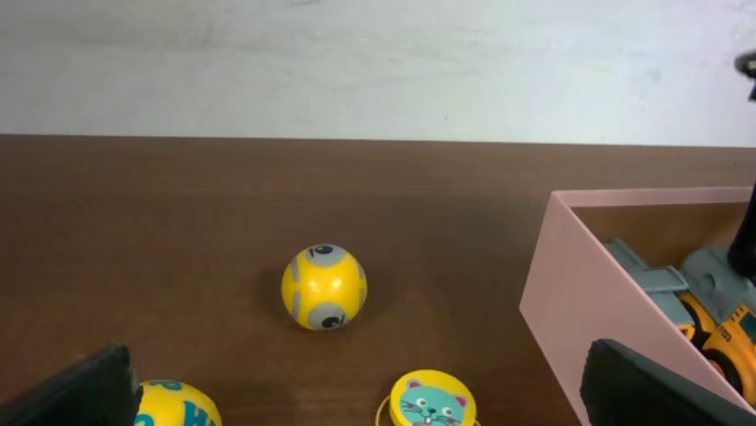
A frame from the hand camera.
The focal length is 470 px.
Question: What is the forward (approach-axis) distance from the jaw tips to the lettered ball near (323, 286)? [inches] Number only.
Answer: 7.0

Question: If the gripper were to line up with the lettered ball near (323, 286), would it shift left or right?
Answer: left

